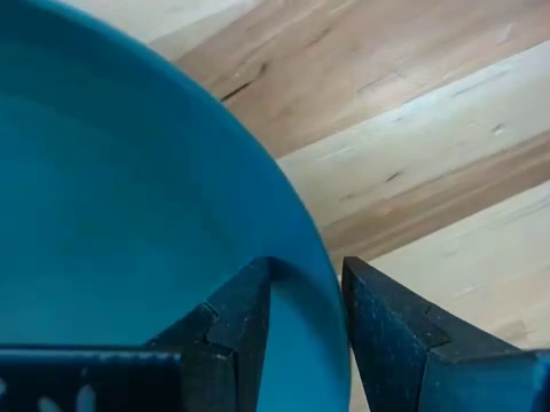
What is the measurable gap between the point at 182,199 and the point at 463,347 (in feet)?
0.264

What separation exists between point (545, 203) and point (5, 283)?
17.9cm

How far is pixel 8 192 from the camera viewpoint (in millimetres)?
107

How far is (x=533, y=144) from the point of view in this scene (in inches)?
4.68

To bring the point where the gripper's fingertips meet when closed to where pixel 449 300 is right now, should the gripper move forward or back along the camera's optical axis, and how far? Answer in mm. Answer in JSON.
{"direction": "forward", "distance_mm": 20}

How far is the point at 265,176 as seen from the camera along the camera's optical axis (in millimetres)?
103

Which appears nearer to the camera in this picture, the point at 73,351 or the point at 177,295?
the point at 73,351

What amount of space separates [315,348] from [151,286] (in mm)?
55

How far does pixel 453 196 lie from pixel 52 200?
0.124m

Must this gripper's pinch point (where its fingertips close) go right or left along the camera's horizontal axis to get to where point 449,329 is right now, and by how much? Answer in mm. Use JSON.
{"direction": "right", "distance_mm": 20}

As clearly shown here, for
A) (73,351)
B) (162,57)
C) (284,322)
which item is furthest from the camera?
(284,322)

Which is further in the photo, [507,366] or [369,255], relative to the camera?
[369,255]

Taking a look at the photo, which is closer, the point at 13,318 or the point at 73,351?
the point at 73,351

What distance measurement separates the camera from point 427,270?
0.126m

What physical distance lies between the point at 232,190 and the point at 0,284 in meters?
0.080

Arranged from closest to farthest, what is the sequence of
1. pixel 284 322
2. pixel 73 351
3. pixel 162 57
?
1. pixel 73 351
2. pixel 162 57
3. pixel 284 322

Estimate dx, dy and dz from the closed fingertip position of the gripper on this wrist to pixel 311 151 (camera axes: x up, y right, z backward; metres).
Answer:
(0.036, 0.000, -0.002)

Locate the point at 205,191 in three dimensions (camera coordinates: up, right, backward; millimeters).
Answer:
(4, -20, -108)

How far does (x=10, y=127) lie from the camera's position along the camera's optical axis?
0.333ft

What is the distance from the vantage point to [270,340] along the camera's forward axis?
0.120 metres

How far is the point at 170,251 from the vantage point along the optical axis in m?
0.115

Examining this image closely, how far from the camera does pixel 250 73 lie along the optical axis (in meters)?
0.105

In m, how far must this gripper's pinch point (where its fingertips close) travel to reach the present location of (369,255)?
0.024

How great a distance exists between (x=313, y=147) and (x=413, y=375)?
0.224 ft

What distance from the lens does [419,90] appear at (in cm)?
11.1

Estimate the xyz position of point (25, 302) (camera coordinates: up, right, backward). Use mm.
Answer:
(-31, -80, -118)

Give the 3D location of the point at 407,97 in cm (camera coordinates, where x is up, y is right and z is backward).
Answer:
(3.2, 4.0, -11.1)
